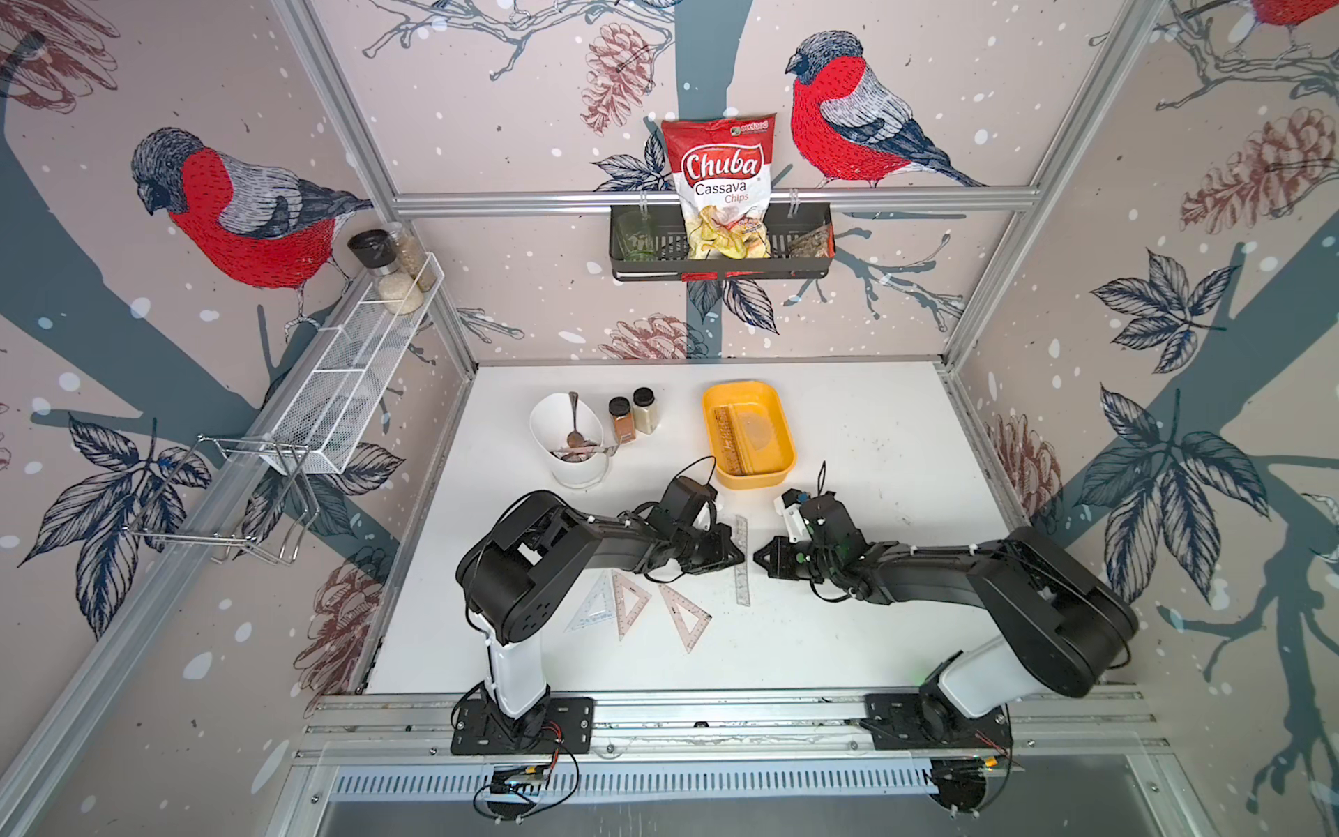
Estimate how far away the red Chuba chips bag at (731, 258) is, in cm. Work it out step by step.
Endpoints: (691, 261), (771, 254)
Actual span ≈ 14.3 cm
Apparent span = √((771 - 691)² + (261 - 254)²) = 80 px
Focal length ≈ 510 px
Distance from the camera = focal length · actual span / apparent span = 510 · 14.3 / 80 = 91.2 cm
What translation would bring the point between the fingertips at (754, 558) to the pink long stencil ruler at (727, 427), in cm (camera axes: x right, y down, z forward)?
-3.3, -22.4, 18.7
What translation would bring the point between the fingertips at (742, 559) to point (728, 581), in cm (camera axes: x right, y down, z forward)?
-2.6, 3.4, -1.3
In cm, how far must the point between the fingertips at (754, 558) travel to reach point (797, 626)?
12.9
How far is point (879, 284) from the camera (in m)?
1.147
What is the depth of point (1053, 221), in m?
0.935
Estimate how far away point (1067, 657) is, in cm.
43.3
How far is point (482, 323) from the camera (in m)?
1.199
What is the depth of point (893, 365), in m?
1.237
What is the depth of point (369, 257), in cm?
79.6
